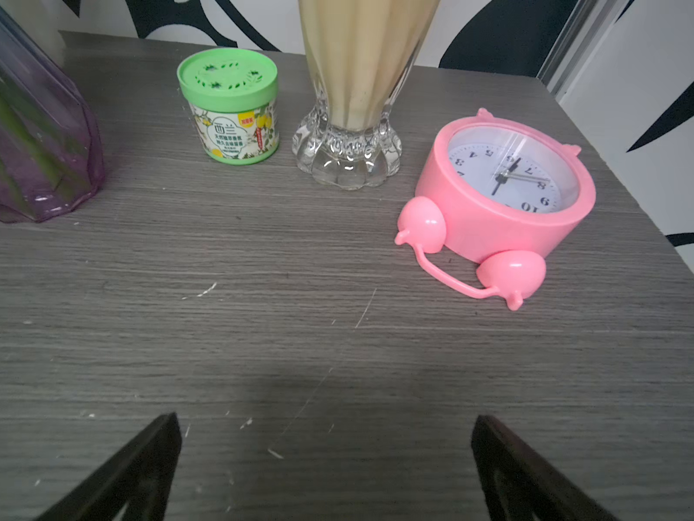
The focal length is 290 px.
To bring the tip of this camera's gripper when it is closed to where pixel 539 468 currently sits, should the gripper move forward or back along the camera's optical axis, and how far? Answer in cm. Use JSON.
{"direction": "back", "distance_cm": 2.6}

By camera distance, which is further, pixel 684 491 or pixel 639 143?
pixel 639 143

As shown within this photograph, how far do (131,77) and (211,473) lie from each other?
1.119ft

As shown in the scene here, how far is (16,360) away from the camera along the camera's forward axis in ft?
0.442

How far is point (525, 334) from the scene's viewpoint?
0.173 meters

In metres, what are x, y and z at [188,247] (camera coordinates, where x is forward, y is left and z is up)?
(0.181, 0.100, 0.008)

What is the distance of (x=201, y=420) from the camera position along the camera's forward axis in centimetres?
13.0

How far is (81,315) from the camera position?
5.91 inches

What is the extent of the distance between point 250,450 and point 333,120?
189mm

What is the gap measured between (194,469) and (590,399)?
19.6cm

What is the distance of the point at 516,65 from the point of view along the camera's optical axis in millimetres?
405

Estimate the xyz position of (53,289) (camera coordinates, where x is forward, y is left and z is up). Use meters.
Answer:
(0.156, 0.162, -0.015)

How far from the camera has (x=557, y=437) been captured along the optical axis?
143 mm

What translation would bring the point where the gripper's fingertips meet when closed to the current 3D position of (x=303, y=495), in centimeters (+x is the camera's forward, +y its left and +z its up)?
(2.5, 1.6, -4.0)

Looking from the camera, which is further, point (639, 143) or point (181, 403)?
point (639, 143)

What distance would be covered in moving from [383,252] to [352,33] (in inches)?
4.56

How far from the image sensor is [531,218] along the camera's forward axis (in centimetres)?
17.1

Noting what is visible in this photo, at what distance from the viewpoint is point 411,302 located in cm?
17.7

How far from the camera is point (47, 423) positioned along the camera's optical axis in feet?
0.402

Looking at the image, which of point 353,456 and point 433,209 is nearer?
point 353,456

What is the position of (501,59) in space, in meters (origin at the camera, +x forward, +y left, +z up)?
(0.398, -0.207, 0.251)

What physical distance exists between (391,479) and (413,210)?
14.1cm

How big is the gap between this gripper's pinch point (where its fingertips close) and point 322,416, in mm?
47

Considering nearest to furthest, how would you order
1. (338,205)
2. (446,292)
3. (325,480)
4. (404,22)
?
(325,480), (404,22), (446,292), (338,205)

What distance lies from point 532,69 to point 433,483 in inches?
19.32

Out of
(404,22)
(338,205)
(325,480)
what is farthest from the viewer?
(338,205)

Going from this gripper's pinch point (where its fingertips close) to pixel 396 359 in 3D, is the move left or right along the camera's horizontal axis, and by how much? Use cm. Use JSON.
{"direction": "right", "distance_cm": 2.8}
